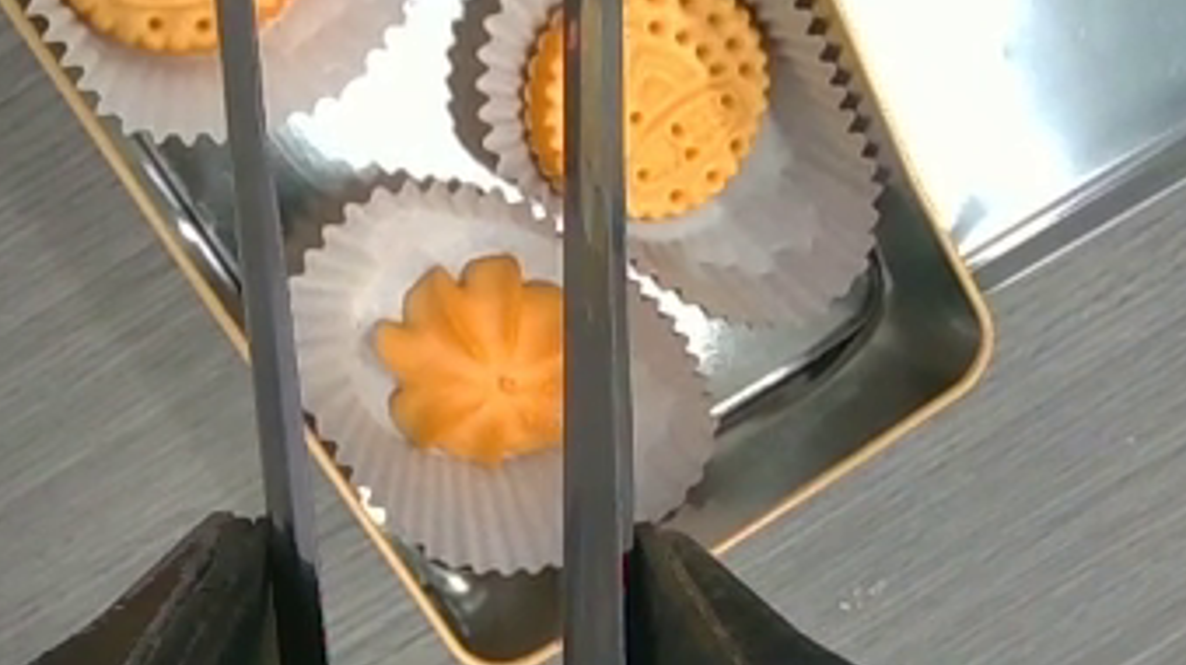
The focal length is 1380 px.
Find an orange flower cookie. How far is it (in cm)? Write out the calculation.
Position in the image: (470, 351)
Edges: (468, 264), (468, 460)
Apparent size = 460 - 264 = 196 px
True size: about 3.9 cm
Distance = focal length * true size / apparent size = 1380 * 3.9 / 196 = 27.5 cm
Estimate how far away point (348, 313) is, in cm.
26.1
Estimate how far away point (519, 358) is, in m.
0.267
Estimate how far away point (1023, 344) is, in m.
0.304
